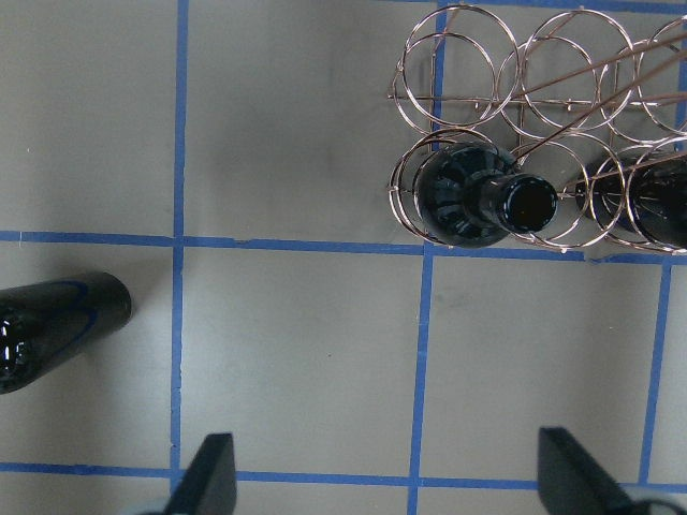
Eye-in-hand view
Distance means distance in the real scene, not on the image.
Prompt: Between point (657, 107) and point (506, 358), how far is it? A rough figure will do.
Response: ~29 cm.

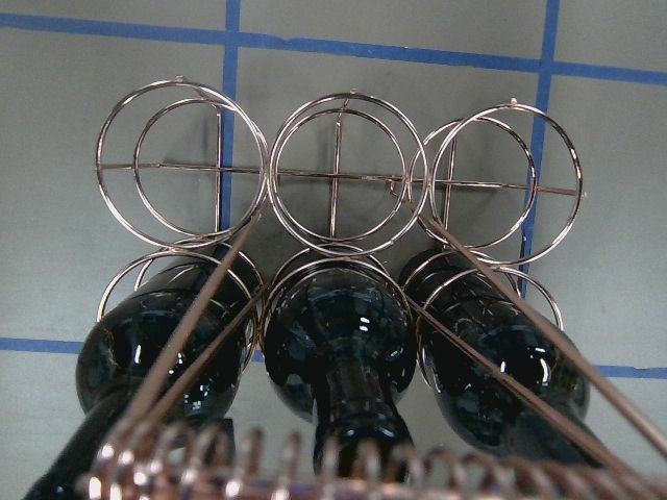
Prompt: Between point (138, 402) and point (119, 335), how far is it? A rough figure will do.
Response: ~5 cm.

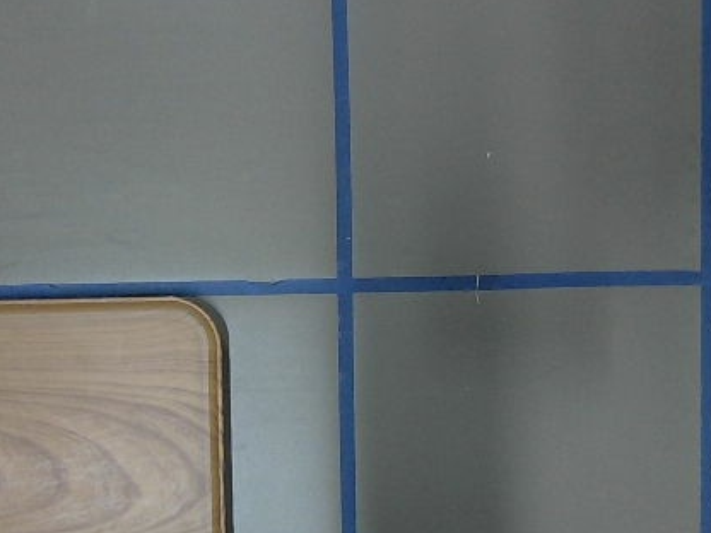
Prompt: Between point (50, 489) and point (380, 525), how far is it? A rough figure will do.
Response: ~22 cm.

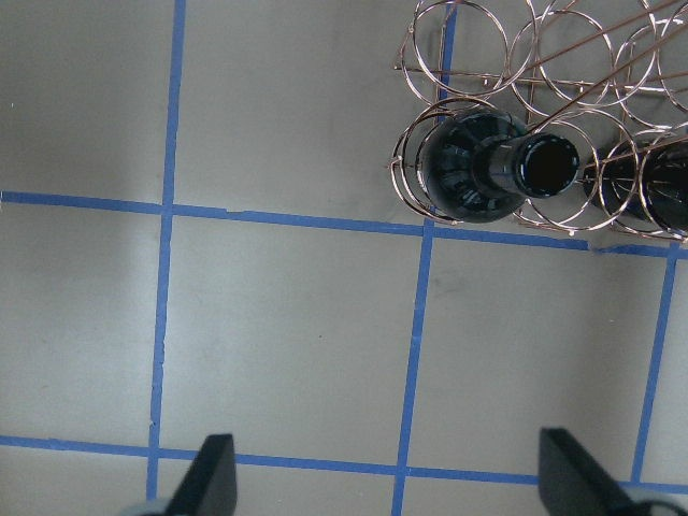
Prompt: Between point (248, 460) and point (589, 192), how far is it? A rough figure will do.
Response: ~42 cm.

